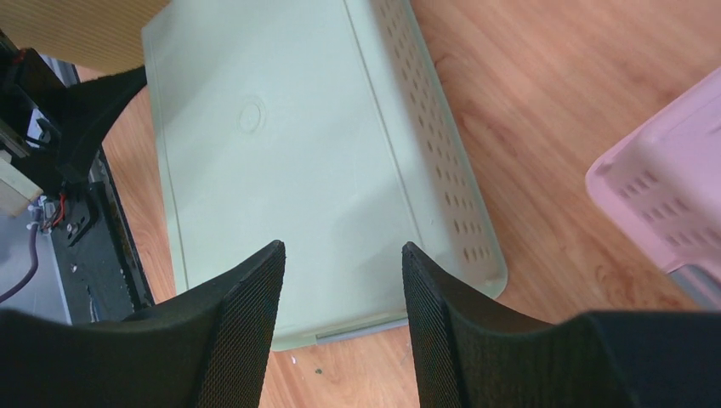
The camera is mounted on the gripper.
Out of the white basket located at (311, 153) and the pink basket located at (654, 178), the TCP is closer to the white basket.
